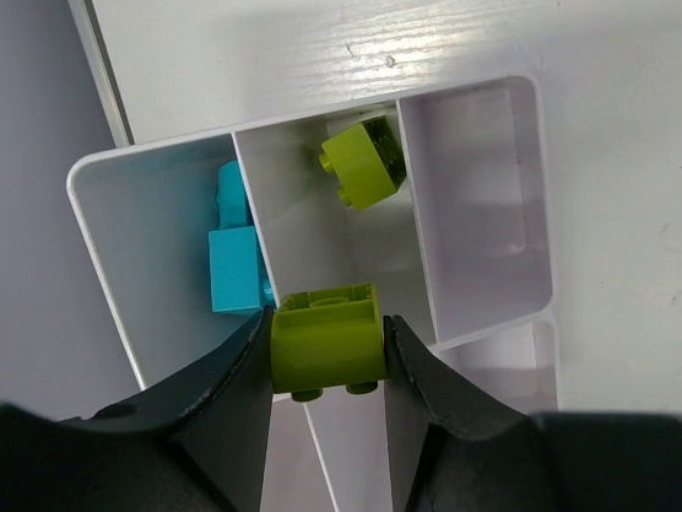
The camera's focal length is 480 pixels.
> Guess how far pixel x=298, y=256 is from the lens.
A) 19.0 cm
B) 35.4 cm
A
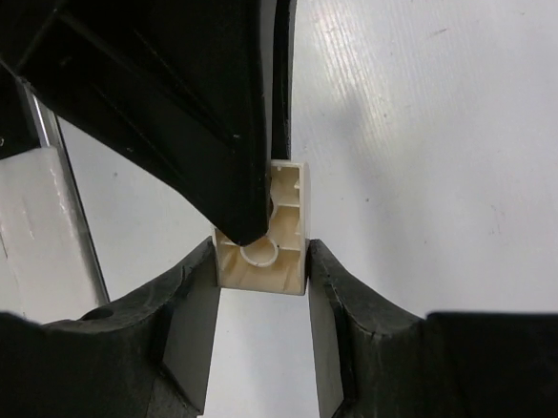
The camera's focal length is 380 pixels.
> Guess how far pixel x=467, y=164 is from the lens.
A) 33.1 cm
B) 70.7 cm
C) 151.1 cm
A
